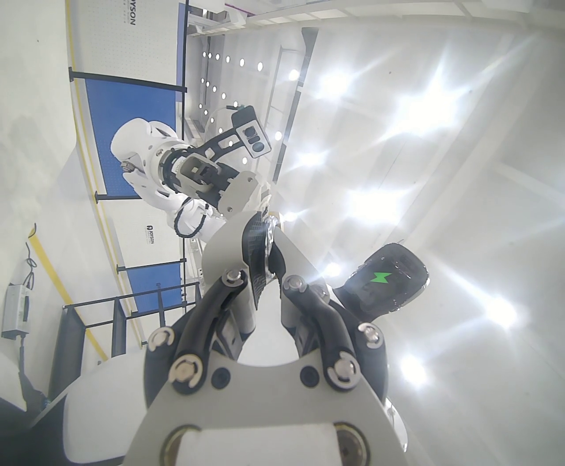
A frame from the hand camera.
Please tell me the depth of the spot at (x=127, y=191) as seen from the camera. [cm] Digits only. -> 282.7
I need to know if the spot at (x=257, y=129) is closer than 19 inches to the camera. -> Yep.
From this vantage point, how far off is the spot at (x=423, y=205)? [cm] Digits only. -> 323.7
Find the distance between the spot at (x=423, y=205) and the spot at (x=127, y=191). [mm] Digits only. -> 4383
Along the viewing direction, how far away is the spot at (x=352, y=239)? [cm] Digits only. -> 433.1
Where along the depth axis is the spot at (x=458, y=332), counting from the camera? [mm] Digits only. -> 2865
